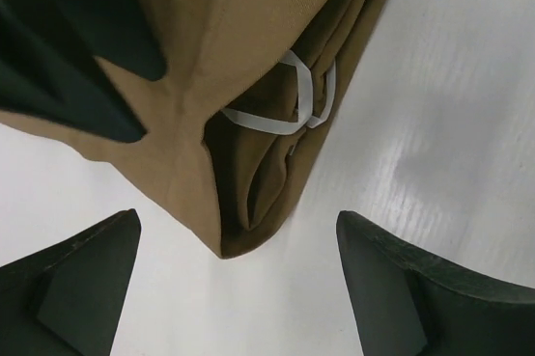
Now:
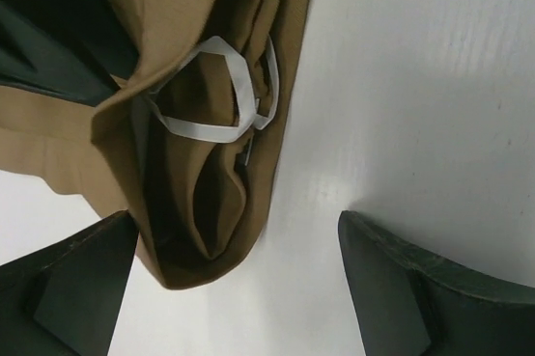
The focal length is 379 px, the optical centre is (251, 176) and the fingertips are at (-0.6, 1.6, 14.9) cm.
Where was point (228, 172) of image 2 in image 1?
[279, 160]
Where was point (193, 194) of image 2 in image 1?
[253, 176]
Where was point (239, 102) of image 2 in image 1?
[299, 104]
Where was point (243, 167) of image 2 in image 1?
[289, 156]
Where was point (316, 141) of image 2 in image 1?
[353, 142]
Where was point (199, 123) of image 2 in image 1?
[264, 116]
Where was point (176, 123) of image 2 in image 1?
[243, 115]
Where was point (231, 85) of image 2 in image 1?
[296, 90]
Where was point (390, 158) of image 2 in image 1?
[414, 163]
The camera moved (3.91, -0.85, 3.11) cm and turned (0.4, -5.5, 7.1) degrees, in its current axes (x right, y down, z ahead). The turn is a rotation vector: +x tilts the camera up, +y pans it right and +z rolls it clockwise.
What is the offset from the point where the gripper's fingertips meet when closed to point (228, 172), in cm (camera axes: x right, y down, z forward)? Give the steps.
Same point in image 1: (279, 160)
Lens distortion: small
Without the rotation = (279, 160) rotated by (-0.4, 5.5, -7.1) degrees = (314, 157)
Disparity in x = 314 − 228 = 86 px
Pixels from centre = 314 − 251 = 63 px
Depth = (focal length × move right − pixels from centre × move ahead) ÷ disparity = (379 × 3.91 − 63 × 3.11) ÷ 86 = (1481.89 − 195.93) ÷ 86 = 1285.96 ÷ 86 = 15.0 cm
Right of the camera = (x − centre x) × depth ÷ focal length = (228 − 251) × 15.0 ÷ 379 = -0.9 cm
Down from the camera = (y − centre y) × depth ÷ focal length = (172 − 176) × 15.0 ÷ 379 = -0.2 cm
From the fingertips = (right, down, depth) − fingertips = (-0.9, -0.2, 15.0) − (-0.6, 1.6, 14.9) = (-0.3, -1.8, 0.1) cm
Is that point where the fingertips would close? maybe
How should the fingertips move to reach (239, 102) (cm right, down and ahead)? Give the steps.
Same point in image 1: (299, 104)
Lens distortion: small
Without the rotation = (299, 104) rotated by (-0.4, 5.5, -7.1) degrees = (327, 98)
Disparity in x = 327 − 239 = 88 px
Pixels from centre = 327 − 251 = 76 px
Depth = (focal length × move right − pixels from centre × move ahead) ÷ disparity = (379 × 3.91 − 76 × 3.11) ÷ 88 = (1481.89 − 236.36) ÷ 88 = 1245.53 ÷ 88 = 14.2 cm
Right of the camera = (x − centre x) × depth ÷ focal length = (239 − 251) × 14.2 ÷ 379 = -0.4 cm
Down from the camera = (y − centre y) × depth ÷ focal length = (102 − 176) × 14.2 ÷ 379 = -2.8 cm
From the fingertips = (right, down, depth) − fingertips = (-0.4, -2.8, 14.2) − (-0.6, 1.6, 14.9) = (0.2, -4.4, -0.7) cm
Is that point where the fingertips would close? no
